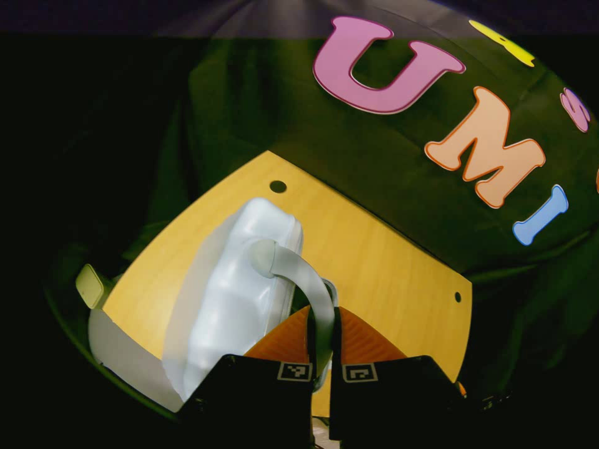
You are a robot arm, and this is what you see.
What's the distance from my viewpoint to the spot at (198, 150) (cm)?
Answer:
73.8 cm.
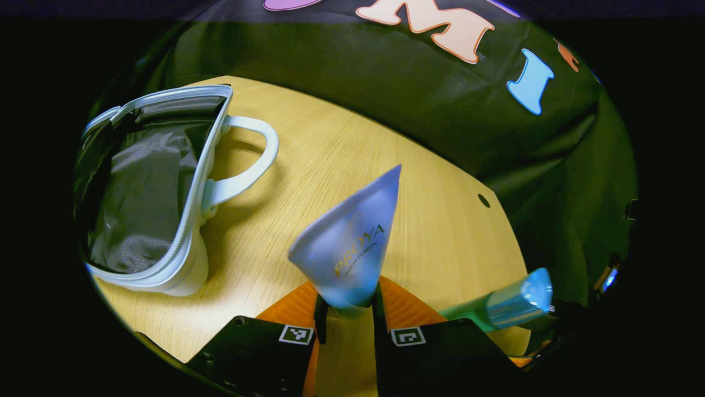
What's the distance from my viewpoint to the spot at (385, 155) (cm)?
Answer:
37.1 cm.
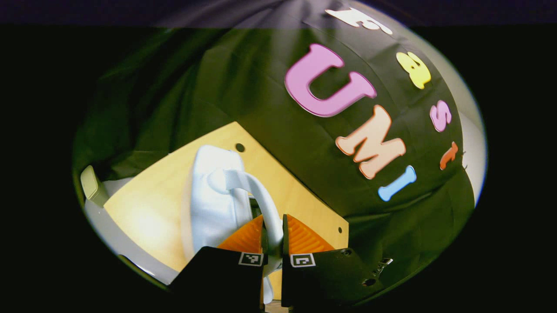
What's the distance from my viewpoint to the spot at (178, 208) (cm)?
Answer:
30.3 cm.
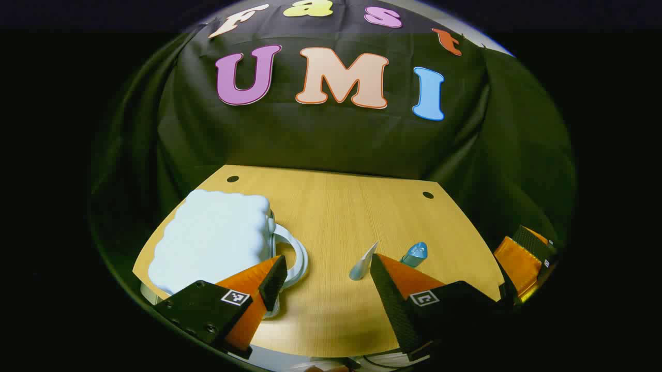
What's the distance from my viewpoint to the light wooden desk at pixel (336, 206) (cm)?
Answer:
48.5 cm.
